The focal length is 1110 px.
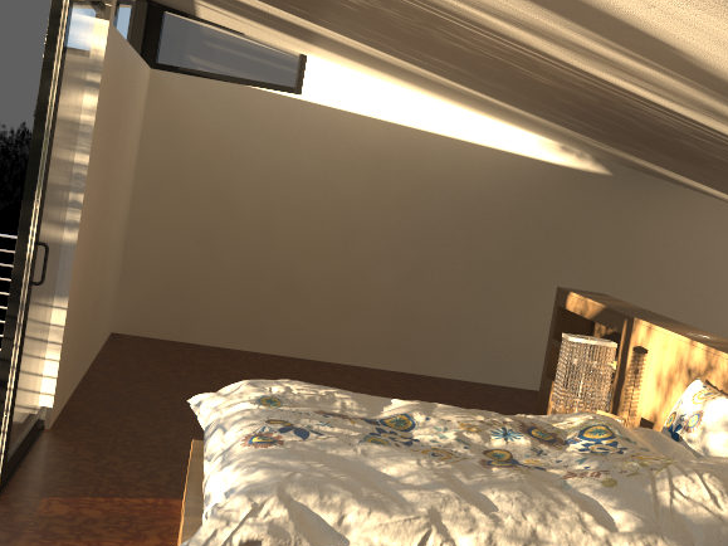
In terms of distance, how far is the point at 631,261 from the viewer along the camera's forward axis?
8.82 m

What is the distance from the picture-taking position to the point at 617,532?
3133 millimetres

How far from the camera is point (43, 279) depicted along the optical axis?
4.33 meters

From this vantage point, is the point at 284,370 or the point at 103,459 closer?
the point at 103,459

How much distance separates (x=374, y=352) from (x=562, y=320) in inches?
84.2

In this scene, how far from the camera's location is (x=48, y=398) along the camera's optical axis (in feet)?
17.8

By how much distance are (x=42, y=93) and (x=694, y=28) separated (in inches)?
96.5

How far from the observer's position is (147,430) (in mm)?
5704

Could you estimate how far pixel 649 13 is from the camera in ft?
12.4

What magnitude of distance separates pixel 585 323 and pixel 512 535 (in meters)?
3.98

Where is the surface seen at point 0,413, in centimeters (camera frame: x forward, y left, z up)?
(444, 143, -55)

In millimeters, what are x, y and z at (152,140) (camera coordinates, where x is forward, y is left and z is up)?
(8266, 1558, 981)

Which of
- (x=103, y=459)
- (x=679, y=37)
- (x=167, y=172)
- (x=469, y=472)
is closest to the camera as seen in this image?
(x=469, y=472)

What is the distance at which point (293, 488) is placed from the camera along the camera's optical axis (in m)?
3.03

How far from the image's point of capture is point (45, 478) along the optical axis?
468 cm

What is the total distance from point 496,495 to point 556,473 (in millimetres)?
445

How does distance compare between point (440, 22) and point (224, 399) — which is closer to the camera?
point (224, 399)

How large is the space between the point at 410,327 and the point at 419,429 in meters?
4.64

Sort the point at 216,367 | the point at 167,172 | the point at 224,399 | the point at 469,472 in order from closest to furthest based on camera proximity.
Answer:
the point at 469,472 < the point at 224,399 < the point at 216,367 < the point at 167,172

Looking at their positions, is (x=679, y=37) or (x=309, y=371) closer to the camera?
(x=679, y=37)

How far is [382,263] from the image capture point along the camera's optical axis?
858cm

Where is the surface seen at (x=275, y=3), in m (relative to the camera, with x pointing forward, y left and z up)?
(6.36, 0.50, 1.54)

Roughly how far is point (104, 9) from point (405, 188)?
3.66 meters
